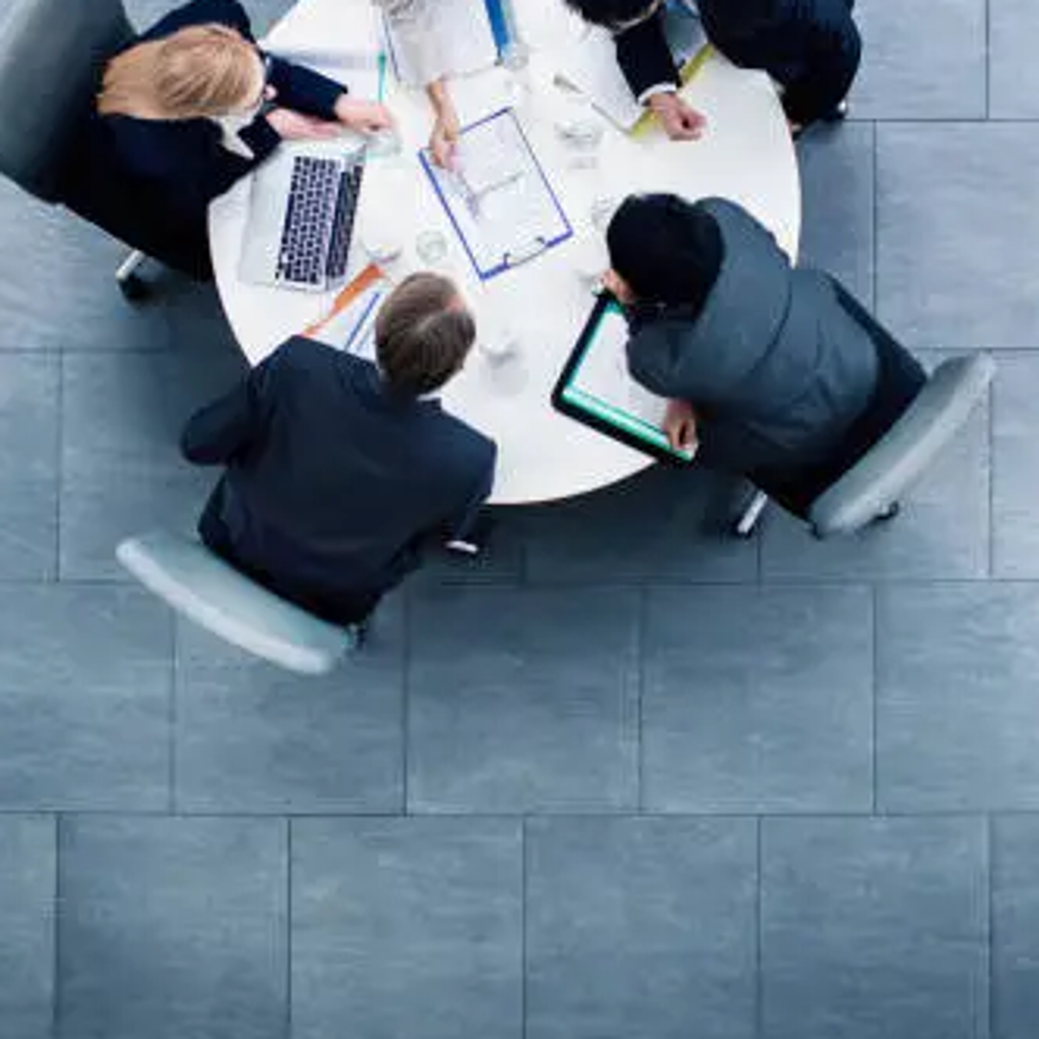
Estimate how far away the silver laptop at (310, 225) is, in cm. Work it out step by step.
Edges: (301, 145), (301, 292)
Actual size ≈ 24.2 cm
Size in pixels = 292 - 145 = 147 px
Focal length ≈ 1840 px
Distance = focal length · actual size / size in pixels = 1840 · 24.2 / 147 = 302.9 cm
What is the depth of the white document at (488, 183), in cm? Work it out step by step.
Edges: (466, 124), (535, 261)
Actual size ≈ 25.1 cm
Size in pixels = √((535 - 466)² + (261 - 124)²) = 153 px
Distance = focal length · actual size / size in pixels = 1840 · 25.1 / 153 = 301.9 cm
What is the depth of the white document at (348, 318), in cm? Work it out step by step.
Edges: (314, 338), (384, 279)
Actual size ≈ 15.1 cm
Size in pixels = √((384 - 314)² + (338 - 279)²) = 92 px
Distance = focal length · actual size / size in pixels = 1840 · 15.1 / 92 = 302.0 cm
